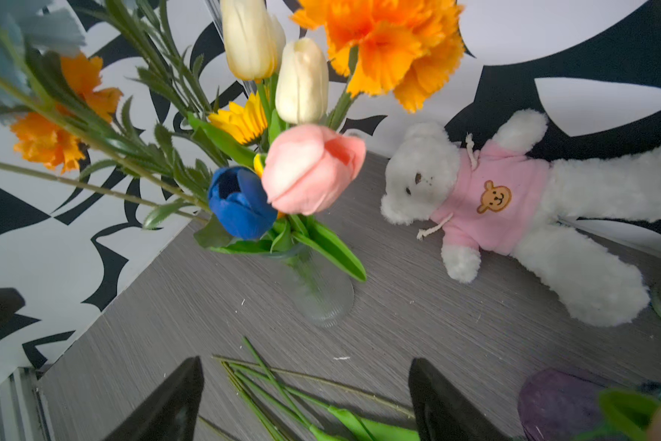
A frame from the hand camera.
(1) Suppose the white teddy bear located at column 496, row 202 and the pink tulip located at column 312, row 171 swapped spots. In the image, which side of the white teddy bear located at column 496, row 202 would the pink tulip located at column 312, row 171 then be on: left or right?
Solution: right
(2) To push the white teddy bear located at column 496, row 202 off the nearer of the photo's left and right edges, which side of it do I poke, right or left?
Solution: left
